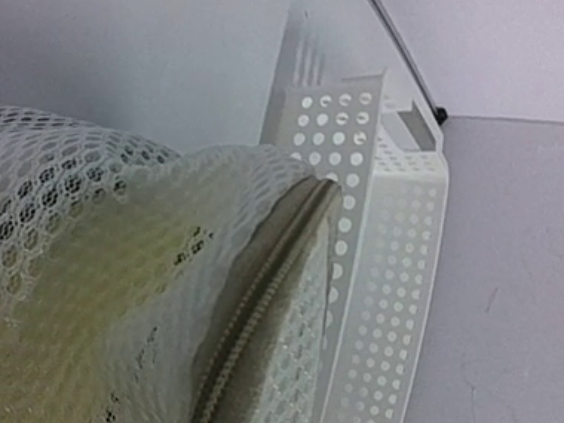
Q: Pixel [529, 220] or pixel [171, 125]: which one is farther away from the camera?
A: Comparing pixel [529, 220] with pixel [171, 125], the object at greater depth is pixel [529, 220].
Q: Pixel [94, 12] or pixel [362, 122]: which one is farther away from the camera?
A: Of pixel [94, 12] and pixel [362, 122], the one farther from the camera is pixel [362, 122].
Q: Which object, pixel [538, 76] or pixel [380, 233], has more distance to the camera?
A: Out of pixel [538, 76] and pixel [380, 233], the one further from the camera is pixel [538, 76].
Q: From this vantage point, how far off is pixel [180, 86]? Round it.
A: Pixel [180, 86] sits 28 cm from the camera.
